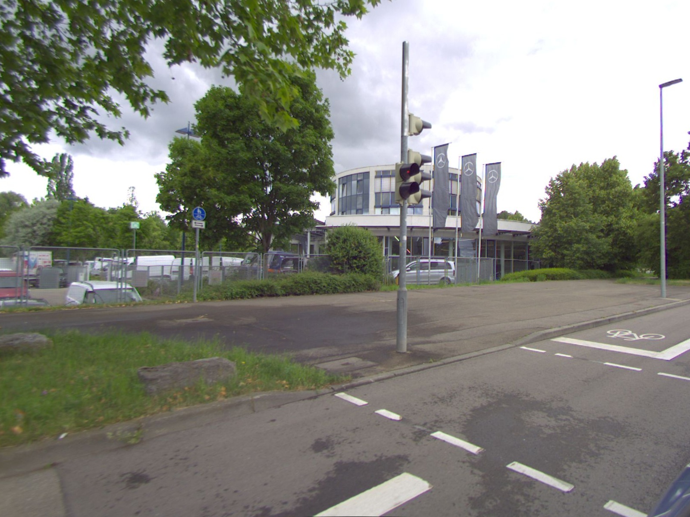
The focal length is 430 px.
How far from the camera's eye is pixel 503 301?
542 inches

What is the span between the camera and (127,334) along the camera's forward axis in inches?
306

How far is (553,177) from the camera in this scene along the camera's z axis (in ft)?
120

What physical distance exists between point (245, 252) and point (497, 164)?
17.8 metres

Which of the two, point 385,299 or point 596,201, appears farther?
point 596,201

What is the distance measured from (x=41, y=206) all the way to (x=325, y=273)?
46.7m

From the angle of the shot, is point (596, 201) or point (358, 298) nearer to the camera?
point (358, 298)

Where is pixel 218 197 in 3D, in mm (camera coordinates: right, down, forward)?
(-4735, -2204, 16152)

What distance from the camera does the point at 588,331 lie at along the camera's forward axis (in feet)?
28.3

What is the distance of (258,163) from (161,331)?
512 inches

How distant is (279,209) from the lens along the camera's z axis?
778 inches

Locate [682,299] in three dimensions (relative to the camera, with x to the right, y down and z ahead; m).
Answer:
(11.78, 1.37, 14.67)

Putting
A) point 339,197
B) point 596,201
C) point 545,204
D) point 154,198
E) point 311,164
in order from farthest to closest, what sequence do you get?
1. point 339,197
2. point 596,201
3. point 545,204
4. point 154,198
5. point 311,164

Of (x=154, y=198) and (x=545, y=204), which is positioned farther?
(x=545, y=204)

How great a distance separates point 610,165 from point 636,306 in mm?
34780

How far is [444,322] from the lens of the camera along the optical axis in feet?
30.4

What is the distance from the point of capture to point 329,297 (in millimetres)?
15010

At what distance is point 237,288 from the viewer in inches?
588

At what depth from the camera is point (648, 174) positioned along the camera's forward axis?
1127 inches

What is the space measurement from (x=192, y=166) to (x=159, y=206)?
7.84 m

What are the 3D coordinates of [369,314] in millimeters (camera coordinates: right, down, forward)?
(632, 1370, 10828)

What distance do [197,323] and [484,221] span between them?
21967 mm

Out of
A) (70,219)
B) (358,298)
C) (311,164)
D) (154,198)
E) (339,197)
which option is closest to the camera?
(358,298)
